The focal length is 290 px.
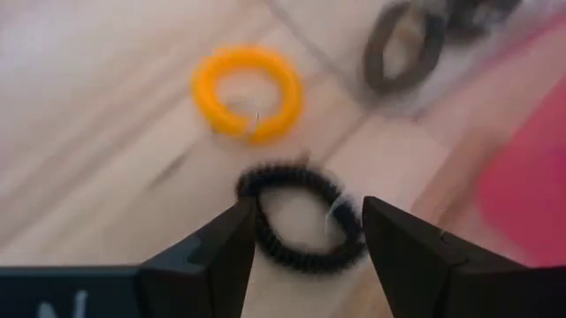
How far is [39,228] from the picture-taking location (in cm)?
11.6

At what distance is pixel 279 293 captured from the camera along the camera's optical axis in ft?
0.39

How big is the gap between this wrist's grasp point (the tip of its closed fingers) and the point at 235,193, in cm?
3.7

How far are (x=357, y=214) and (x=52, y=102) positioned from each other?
152mm

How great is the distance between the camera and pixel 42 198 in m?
0.12

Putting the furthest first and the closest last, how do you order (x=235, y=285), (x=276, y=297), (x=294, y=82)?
(x=294, y=82) → (x=276, y=297) → (x=235, y=285)

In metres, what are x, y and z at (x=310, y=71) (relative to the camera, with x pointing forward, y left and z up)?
(0.151, -0.013, 0.047)

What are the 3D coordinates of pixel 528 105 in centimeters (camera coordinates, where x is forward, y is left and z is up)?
(15.8, -13.6, 3.1)

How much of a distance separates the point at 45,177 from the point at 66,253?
0.04 metres

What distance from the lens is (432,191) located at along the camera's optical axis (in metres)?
0.14

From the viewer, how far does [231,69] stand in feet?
0.48

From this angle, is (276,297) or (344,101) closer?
(276,297)

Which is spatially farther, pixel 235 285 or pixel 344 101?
pixel 344 101

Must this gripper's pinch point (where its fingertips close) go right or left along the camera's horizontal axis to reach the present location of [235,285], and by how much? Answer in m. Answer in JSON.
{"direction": "left", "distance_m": 0.024}

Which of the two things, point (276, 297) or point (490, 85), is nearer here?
point (276, 297)

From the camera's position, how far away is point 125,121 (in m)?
0.13

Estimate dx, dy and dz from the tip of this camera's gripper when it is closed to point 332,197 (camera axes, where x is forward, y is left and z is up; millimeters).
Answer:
(22, -11, 3)

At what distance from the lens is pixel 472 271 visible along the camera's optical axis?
0.06m

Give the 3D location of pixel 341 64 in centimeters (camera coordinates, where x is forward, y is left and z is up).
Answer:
(15.4, -3.0, 5.2)

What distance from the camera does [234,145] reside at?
0.440ft

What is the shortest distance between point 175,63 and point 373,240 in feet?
0.41

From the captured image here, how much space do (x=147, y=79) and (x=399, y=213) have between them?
130mm

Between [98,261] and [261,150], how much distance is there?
0.08 meters

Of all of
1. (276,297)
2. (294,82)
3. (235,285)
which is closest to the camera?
(235,285)

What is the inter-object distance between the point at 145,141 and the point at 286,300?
0.09m

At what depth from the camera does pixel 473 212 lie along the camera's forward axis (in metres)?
0.14

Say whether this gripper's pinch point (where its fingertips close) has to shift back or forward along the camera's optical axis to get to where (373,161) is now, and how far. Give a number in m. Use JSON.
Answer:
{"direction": "forward", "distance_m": 0.029}
